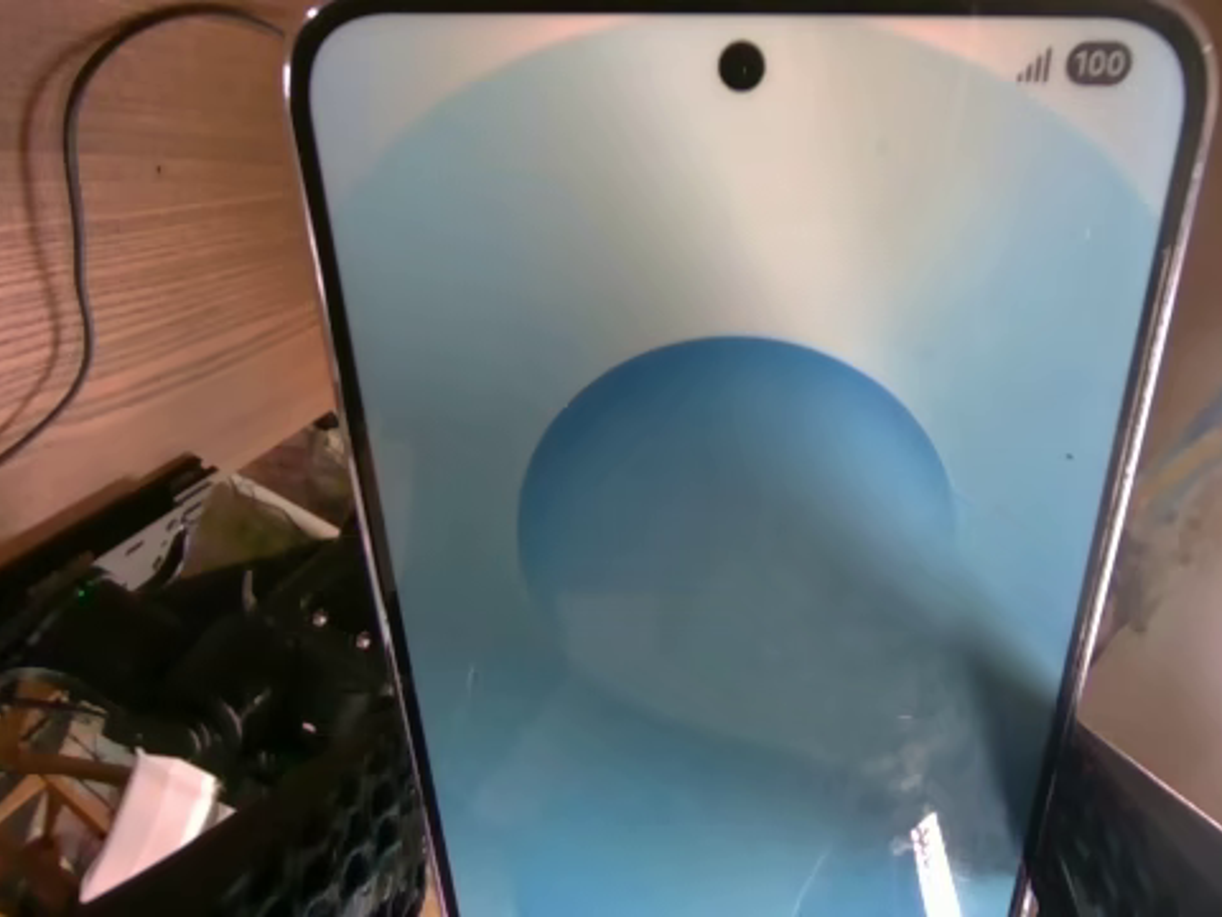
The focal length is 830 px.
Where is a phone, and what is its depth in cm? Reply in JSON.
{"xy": [744, 243], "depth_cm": 6.4}
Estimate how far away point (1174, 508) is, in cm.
269.2
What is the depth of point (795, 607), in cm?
7.7
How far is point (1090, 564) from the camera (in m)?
0.074
